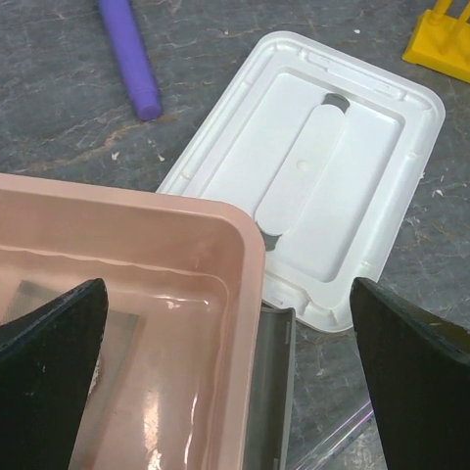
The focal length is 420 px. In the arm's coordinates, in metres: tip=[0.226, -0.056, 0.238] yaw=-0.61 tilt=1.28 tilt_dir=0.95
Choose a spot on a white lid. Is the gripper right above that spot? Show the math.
White lid: at (308, 149)
Spot straight below the gripper: (226, 337)
Offset right in the picture ≈ 0.088 m
Offset up in the picture ≈ 0.213 m
Picture right, in the arm's axes = (cos(yaw), sin(yaw)) = (cos(-0.61), sin(-0.61)) = (0.820, -0.573)
Picture up, in the arm's axes = (-sin(yaw), cos(yaw)) = (0.573, 0.820)
Move = offset right × picture right + offset up × picture up = 0.088 × (0.820, -0.573) + 0.213 × (0.573, 0.820) = (0.194, 0.124) m
Target = tip + move = (0.226, -0.056) + (0.194, 0.124) = (0.420, 0.068) m
Distance to move = √(0.194² + 0.124²) = 0.230 m
Lined up (within 0.02 m)? 0.230 ≥ 0.02, so no
